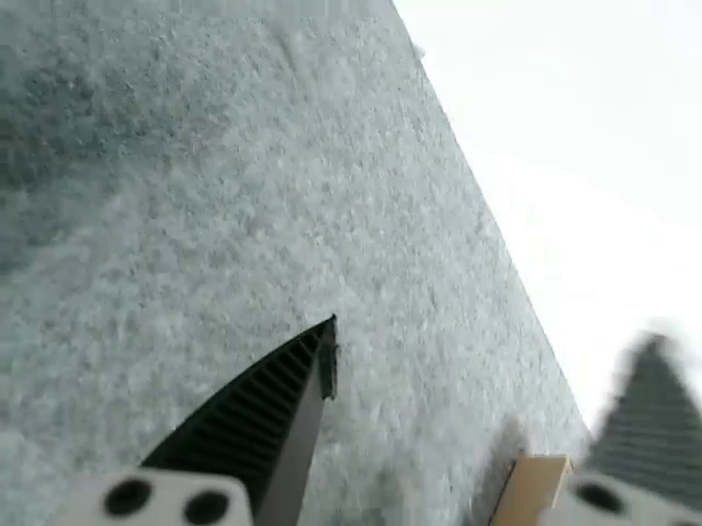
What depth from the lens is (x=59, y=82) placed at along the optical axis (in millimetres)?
169

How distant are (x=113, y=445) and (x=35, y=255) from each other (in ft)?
0.21

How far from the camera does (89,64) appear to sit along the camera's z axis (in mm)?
179

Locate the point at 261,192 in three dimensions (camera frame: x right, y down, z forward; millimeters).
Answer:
(-42, -34, 235)

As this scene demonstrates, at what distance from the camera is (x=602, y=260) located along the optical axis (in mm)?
469

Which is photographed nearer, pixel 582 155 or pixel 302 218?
pixel 302 218

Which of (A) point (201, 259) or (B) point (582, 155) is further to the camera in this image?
(B) point (582, 155)

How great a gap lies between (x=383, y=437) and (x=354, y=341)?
0.181 feet

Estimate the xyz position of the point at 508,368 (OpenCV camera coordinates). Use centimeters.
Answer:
(14.0, 9.2, 43.5)

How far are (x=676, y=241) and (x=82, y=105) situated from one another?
462 mm

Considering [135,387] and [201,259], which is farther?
[201,259]

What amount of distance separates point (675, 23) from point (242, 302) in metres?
0.36

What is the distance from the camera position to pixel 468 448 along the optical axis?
0.34 meters

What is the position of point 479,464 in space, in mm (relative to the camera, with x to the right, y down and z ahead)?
(93, 142, 354)

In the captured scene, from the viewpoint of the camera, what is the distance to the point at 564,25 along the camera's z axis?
374mm

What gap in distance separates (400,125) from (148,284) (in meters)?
0.25

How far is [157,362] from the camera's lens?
0.575 feet

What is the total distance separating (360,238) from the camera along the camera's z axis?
29.4 centimetres

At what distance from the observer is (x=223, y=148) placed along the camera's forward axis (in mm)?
222

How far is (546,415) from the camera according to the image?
48.7 cm

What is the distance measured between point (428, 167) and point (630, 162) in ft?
0.56

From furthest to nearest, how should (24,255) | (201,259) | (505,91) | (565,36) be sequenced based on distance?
(505,91) > (565,36) > (201,259) > (24,255)

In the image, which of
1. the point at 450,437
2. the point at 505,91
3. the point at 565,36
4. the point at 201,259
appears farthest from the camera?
the point at 505,91
